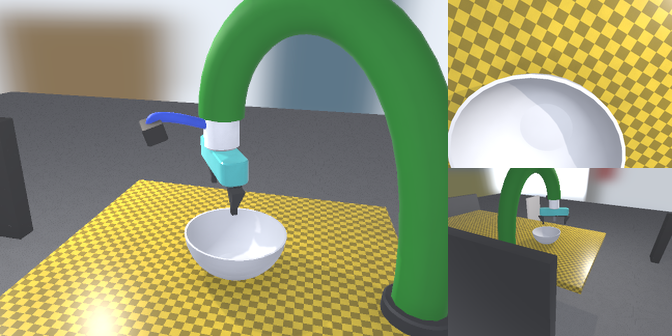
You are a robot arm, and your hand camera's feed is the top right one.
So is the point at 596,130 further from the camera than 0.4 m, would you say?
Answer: nope
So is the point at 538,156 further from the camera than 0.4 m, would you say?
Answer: nope
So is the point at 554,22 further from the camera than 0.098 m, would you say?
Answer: yep
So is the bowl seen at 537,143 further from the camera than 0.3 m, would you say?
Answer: nope
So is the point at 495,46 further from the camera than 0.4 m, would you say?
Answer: nope
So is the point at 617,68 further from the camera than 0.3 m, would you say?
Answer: nope
